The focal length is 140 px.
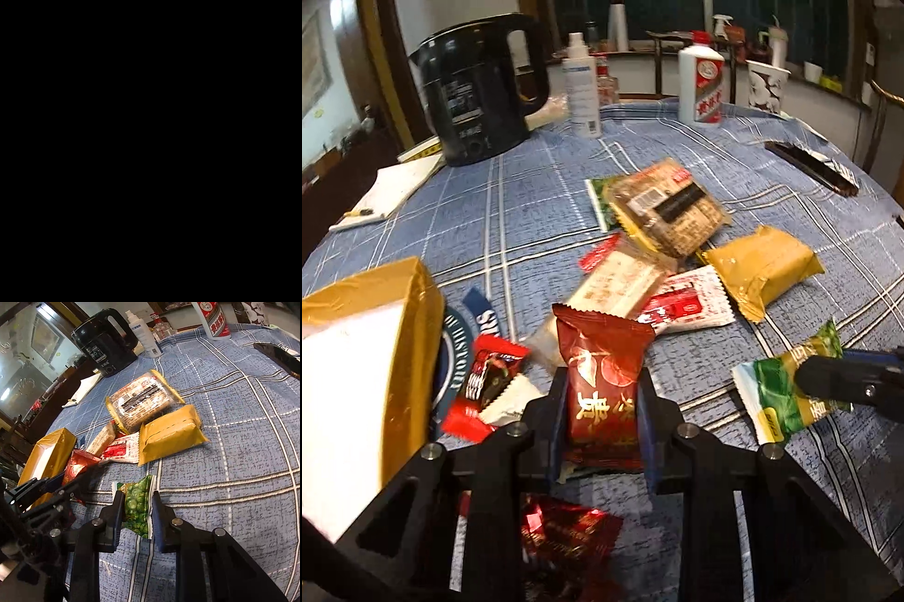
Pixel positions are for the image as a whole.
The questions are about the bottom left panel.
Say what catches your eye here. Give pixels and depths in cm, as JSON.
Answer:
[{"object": "green pea packet", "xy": [139, 505], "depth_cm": 11.1}]

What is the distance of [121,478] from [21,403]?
1.59 meters

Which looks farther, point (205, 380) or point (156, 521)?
point (205, 380)

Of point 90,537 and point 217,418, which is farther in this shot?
point 217,418

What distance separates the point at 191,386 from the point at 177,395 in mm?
40

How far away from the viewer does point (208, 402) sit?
17.1 centimetres

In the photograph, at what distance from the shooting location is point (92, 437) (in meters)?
0.26

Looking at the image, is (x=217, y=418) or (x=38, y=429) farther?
(x=38, y=429)

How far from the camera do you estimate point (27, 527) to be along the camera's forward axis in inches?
2.93

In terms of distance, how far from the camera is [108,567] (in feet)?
0.36

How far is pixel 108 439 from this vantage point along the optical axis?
182mm

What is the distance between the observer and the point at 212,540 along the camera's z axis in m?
0.06

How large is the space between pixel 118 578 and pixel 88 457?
14.9cm

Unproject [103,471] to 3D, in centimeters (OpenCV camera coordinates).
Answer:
(-6.6, 2.8, 19.1)

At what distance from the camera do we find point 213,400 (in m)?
0.17

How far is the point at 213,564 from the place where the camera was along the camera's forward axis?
5.1 cm

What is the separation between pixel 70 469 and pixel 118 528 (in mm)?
127

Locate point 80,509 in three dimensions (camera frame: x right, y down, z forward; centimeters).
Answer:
(-9.8, 8.1, 17.3)
